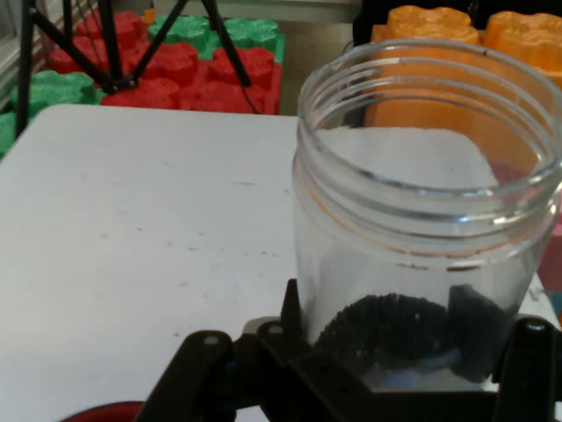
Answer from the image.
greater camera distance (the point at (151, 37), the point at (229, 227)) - The point at (151, 37)
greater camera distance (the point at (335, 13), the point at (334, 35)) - The point at (334, 35)
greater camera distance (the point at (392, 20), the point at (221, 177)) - The point at (392, 20)
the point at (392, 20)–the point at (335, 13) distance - 45.3 centimeters
